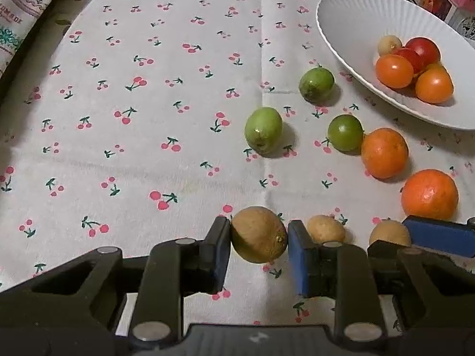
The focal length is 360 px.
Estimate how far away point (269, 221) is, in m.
0.148
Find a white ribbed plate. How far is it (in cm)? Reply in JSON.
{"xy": [353, 16], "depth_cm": 35.4}
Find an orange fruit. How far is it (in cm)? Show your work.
Pixel: (382, 148)
Edges: (373, 131), (395, 175)
Size in pixels = √((395 - 373)² + (175 - 131)²) = 49 px
Real size ≈ 3.6 cm
Depth = focal length × real size / size in pixels = 360 × 3.6 / 49 = 26.4 cm
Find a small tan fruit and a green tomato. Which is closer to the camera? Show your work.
Small tan fruit: pixel (259, 237), depth ≈ 14.3 cm
Green tomato: pixel (345, 129), depth ≈ 26.2 cm
Comparison: 14.3 < 26.2
Closer: small tan fruit
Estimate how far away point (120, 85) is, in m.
0.268
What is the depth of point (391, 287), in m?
0.091
